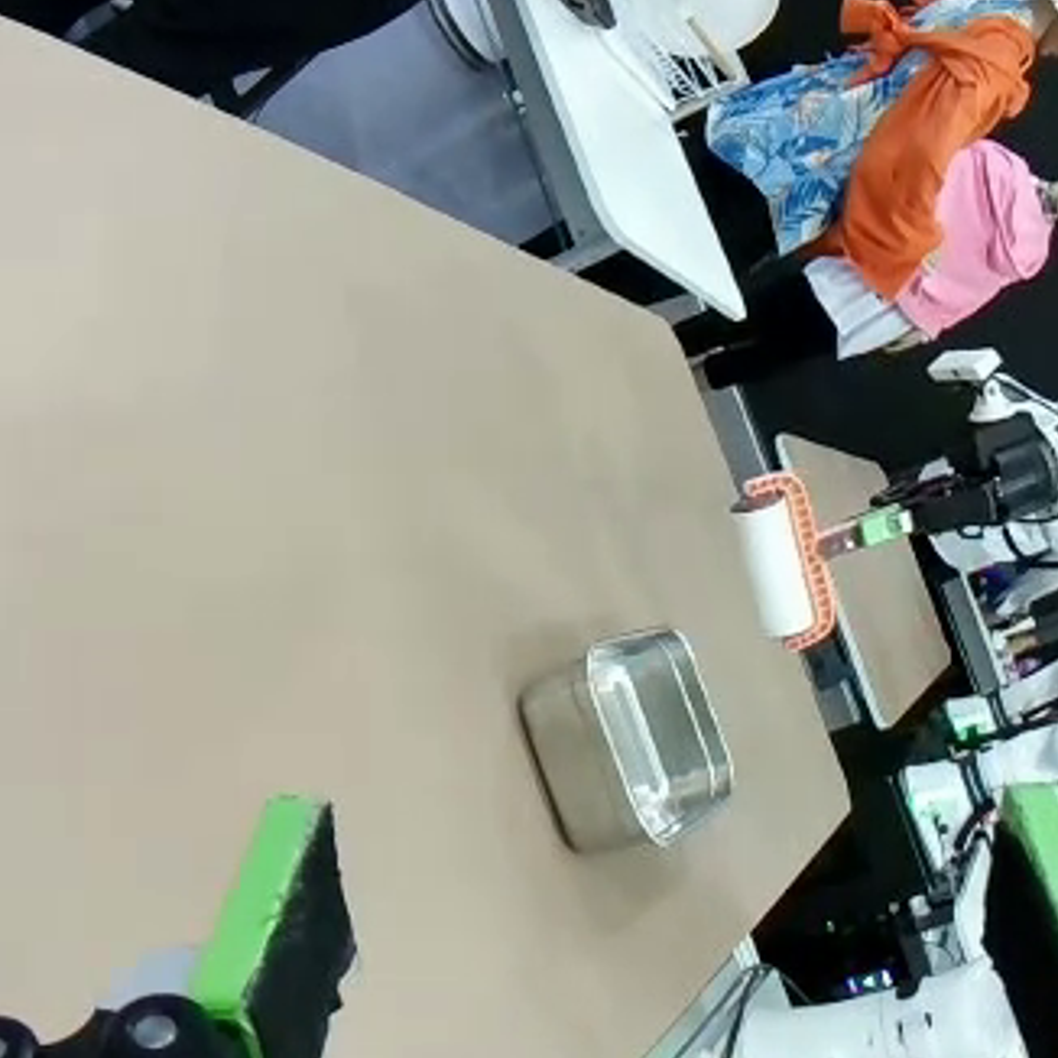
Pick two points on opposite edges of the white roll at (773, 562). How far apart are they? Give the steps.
Physical size ≈ 9.7 cm
Opposite edges: (759, 508), (793, 634)
Apparent size = √((793 − 759)² + (634 − 508)²) = 131 px
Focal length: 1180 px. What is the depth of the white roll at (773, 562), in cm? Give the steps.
Distance = focal length × physical size / apparent size = 1180 × 9.7 / 131 = 87.4 cm
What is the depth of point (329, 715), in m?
0.523
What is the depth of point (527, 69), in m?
1.386
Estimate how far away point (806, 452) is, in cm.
232.4
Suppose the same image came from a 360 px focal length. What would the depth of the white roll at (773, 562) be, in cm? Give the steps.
Distance = focal length × physical size / apparent size = 360 × 9.7 / 131 = 26.7 cm
